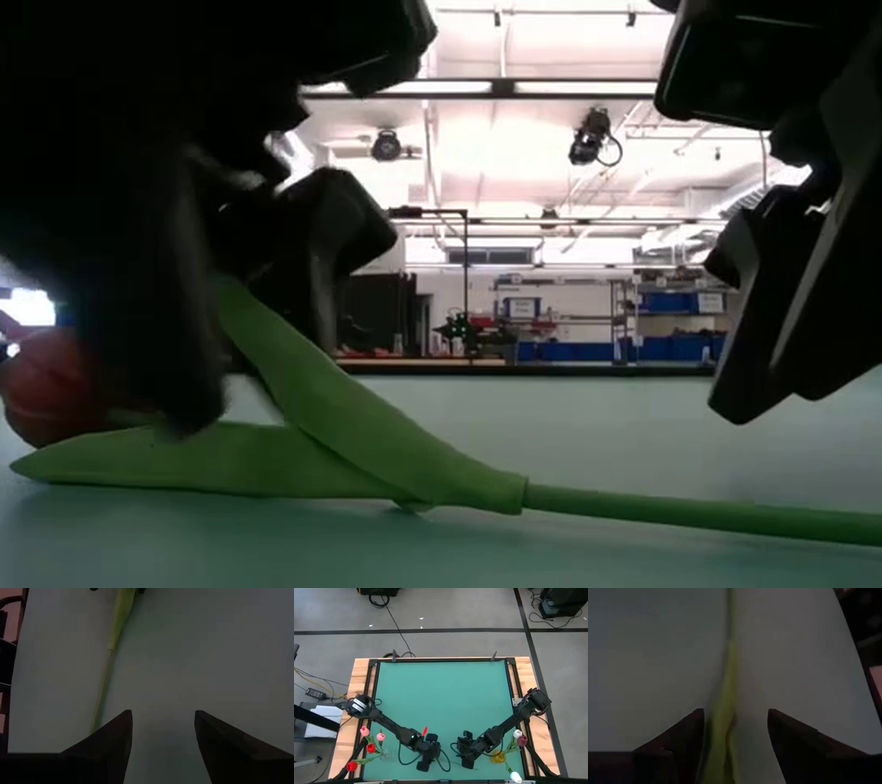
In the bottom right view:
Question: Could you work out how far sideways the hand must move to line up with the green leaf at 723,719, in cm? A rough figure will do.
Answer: For the green leaf at 723,719: 1 cm to the left.

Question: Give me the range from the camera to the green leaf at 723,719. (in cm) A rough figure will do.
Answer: Maybe 12 cm.

